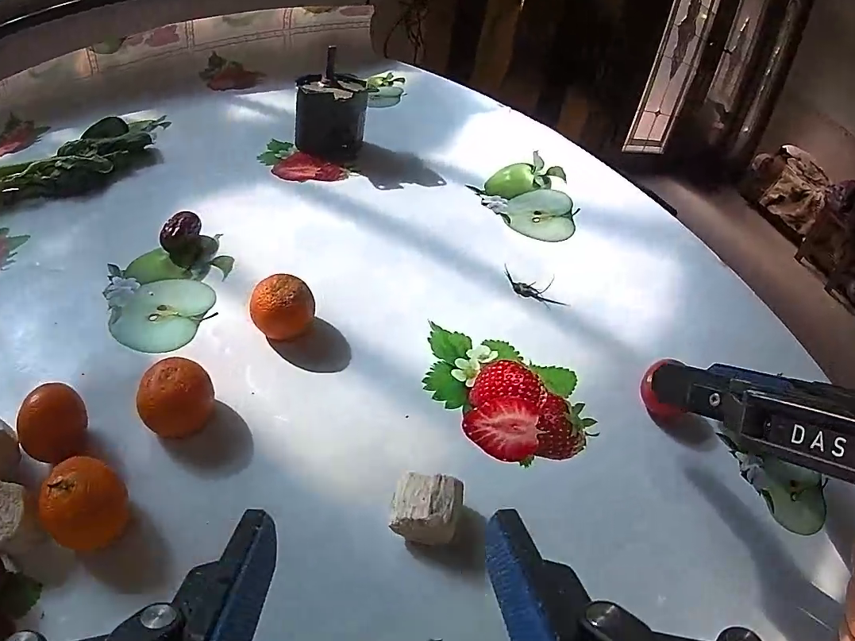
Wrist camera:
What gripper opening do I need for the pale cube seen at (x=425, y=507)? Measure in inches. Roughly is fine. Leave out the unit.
1
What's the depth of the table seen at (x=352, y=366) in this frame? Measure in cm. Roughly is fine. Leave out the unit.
23
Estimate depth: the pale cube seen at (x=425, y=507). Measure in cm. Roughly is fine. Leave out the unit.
16
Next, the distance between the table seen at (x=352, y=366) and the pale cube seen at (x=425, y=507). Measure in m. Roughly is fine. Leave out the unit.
0.09
